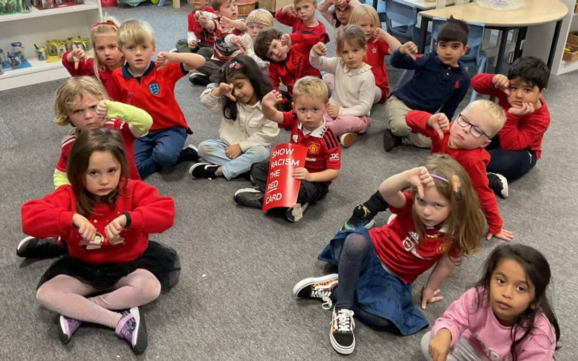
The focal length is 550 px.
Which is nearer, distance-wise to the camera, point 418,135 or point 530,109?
point 530,109

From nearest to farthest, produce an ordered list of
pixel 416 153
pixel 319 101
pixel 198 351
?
pixel 198 351 → pixel 319 101 → pixel 416 153

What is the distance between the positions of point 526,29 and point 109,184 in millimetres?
3114

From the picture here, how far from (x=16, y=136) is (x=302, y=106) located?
1.87 metres

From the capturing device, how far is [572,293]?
83.2 inches

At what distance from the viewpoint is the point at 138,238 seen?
1971 millimetres

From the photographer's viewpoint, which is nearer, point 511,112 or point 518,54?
point 511,112

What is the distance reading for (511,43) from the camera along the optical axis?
4.22 metres

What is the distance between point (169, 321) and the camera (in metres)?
1.99

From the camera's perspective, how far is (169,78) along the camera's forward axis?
2.86 metres

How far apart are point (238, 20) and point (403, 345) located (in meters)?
2.70

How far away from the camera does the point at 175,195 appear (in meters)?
2.73

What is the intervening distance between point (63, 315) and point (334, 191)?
1396mm

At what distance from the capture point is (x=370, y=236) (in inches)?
78.8

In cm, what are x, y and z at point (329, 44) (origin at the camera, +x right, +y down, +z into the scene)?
(35, -119, 479)

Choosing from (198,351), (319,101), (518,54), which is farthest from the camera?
(518,54)

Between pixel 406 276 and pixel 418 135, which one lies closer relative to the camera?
pixel 406 276

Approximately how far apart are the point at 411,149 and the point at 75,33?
9.51 ft

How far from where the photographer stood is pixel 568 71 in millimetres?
4266

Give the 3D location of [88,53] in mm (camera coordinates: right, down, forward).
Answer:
(-1566, -988, 4262)

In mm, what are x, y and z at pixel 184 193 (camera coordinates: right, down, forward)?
(-525, 67, 2744)

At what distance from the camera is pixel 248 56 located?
9.09ft

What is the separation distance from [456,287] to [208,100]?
1485 millimetres
